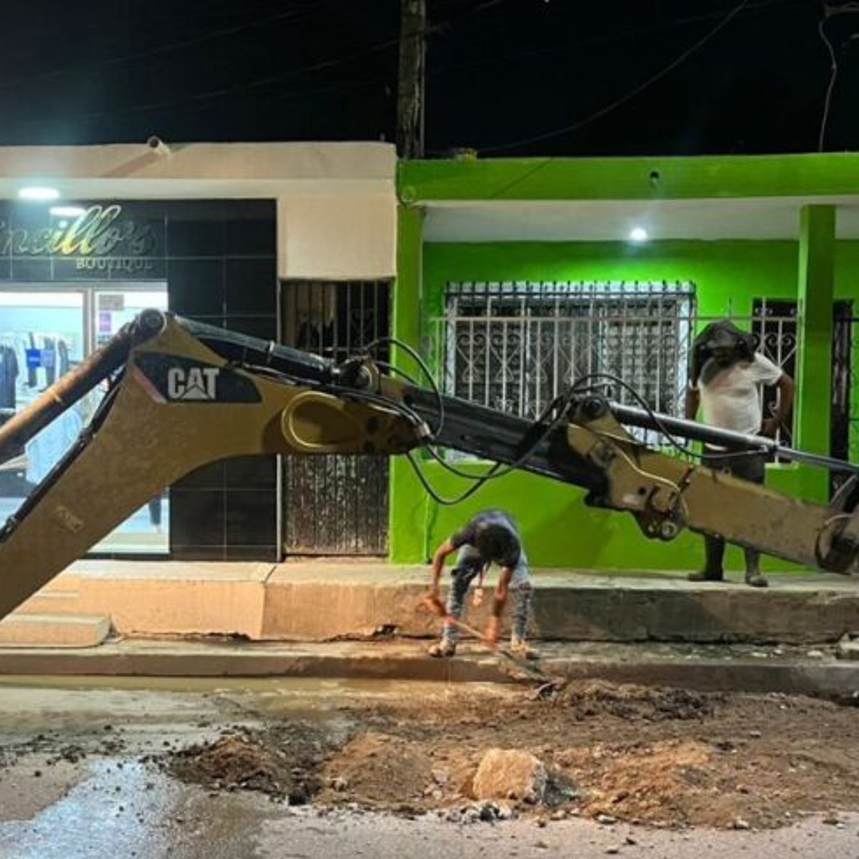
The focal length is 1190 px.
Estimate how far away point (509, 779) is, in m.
5.531
